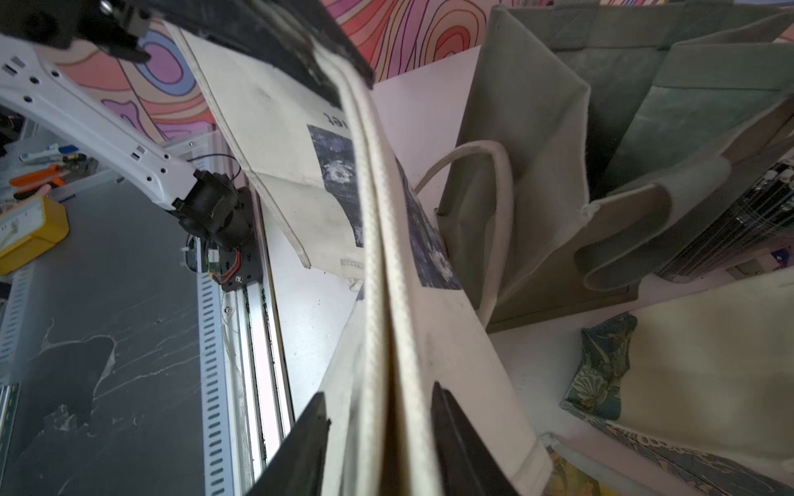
forward gap from the fingertips along the gripper's pointing direction to the grey-green bag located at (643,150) (cm): 22.5
L/R of the grey-green bag w.r.t. gripper: right
